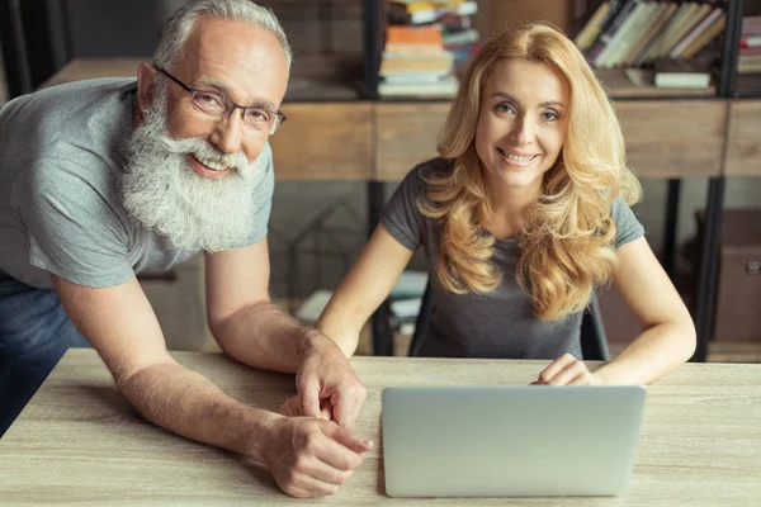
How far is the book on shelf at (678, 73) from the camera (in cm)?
289.3
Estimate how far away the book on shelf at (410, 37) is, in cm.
292.6
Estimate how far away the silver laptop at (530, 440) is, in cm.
126.2
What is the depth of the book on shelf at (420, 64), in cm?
290.6
